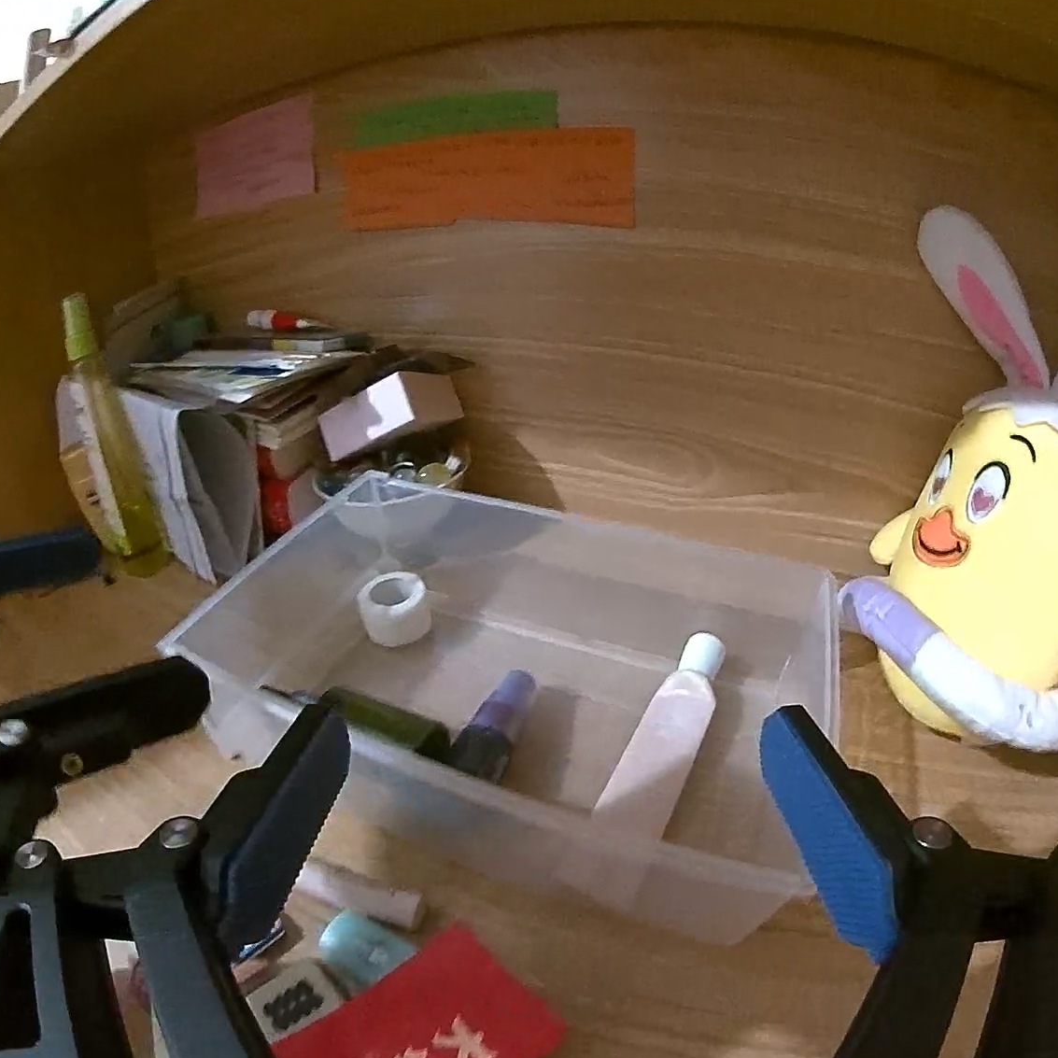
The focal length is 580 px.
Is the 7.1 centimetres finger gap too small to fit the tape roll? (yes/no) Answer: no
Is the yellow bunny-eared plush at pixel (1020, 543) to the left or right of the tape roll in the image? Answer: right
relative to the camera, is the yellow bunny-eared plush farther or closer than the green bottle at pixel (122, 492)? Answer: closer
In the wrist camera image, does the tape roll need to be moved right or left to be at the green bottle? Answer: left
